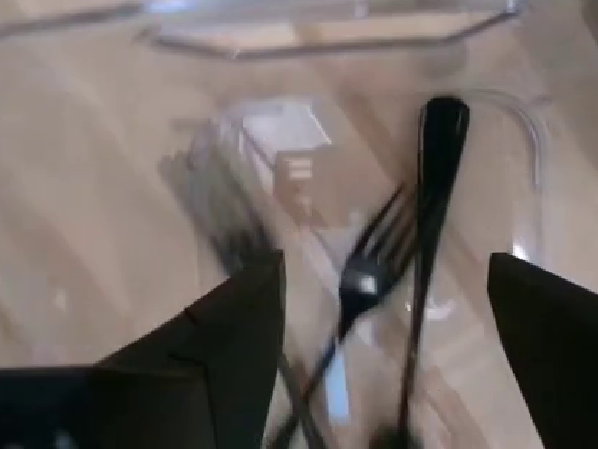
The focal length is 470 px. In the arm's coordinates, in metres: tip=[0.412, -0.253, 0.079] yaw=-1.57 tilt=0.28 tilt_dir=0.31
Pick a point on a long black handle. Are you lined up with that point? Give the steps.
Long black handle: at (433, 205)
Where the gripper would land: (398, 216)
Gap right in the image ≈ 0.014 m
Gap up in the image ≈ 0.005 m
Image right, in the arm's axes = (cos(yaw), sin(yaw)) = (cos(-1.57), sin(-1.57)) = (0.001, -1.000)
Image up, in the arm's axes = (-sin(yaw), cos(yaw)) = (1.000, 0.001)
Move = gap right × image right + gap up × image up = 0.014 × (0.001, -1.000) + 0.005 × (1.000, 0.001) = (0.005, -0.014) m
New position = tip + move = (0.412, -0.253) + (0.005, -0.014) = (0.417, -0.267) m
Distance to move = √(0.005² + (-0.014)²) = 0.015 m
Lined up (within 0.02 m)? 0.015 < 0.02, so yes
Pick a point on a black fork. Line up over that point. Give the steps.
Black fork: at (368, 269)
Where the gripper would land: (398, 216)
Gap right in the image ≈ -0.012 m
Gap up in the image ≈ -0.023 m
Image right, in the arm's axes = (cos(yaw), sin(yaw)) = (cos(-1.57), sin(-1.57)) = (0.001, -1.000)
Image up, in the arm's axes = (-sin(yaw), cos(yaw)) = (1.000, 0.001)
Move = gap right × image right + gap up × image up = -0.012 × (0.001, -1.000) + (-0.023) × (1.000, 0.001) = (-0.023, 0.012) m
New position = tip + move = (0.412, -0.253) + (-0.023, 0.012) = (0.389, -0.241) m
Distance to move = √((-0.023)² + 0.012²) = 0.026 m
Lined up before moving (within 0.02 m)? 0.026 ≥ 0.02, so no
